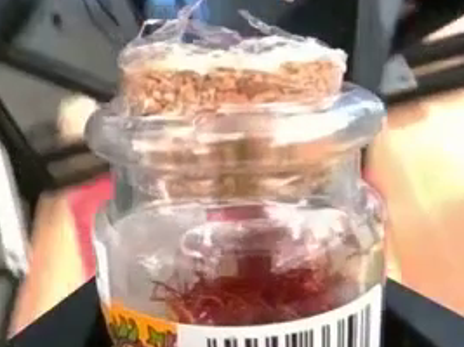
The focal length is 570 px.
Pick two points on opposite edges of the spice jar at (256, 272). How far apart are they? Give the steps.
True size ≈ 3.8 cm
Opposite edges: (97, 274), (384, 271)
Size in the image = √((384 − 97)² + (274 − 271)²) = 287 px
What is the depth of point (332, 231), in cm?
6.7
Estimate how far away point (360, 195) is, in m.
0.073
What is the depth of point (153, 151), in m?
0.064
